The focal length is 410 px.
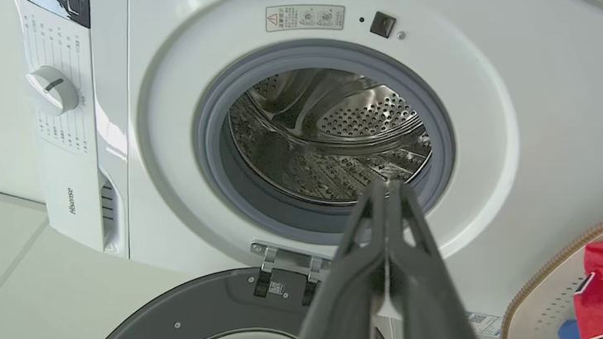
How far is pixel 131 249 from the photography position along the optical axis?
70.9 cm

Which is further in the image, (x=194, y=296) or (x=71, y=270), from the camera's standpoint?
(x=71, y=270)

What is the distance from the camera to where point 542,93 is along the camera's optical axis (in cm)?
41.7

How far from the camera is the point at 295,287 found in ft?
2.15

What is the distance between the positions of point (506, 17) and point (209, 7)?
0.30 m

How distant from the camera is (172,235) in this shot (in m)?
0.67

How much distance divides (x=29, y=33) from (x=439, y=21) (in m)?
0.45

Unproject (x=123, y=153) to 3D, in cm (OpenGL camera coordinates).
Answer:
(-22.8, 2.0, -58.1)

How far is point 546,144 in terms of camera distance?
458 millimetres

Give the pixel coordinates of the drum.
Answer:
[331, 134]

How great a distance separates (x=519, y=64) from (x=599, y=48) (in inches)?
3.32

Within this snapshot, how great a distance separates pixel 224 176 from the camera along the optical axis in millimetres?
600

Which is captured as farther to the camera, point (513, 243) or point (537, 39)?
point (513, 243)

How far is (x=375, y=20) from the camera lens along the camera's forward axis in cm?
41.8

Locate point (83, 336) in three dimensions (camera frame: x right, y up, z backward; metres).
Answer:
(-0.559, -0.436, -1.159)

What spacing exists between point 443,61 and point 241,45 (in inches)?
8.78

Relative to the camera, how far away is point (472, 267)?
0.63 meters

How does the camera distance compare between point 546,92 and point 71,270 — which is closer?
point 546,92
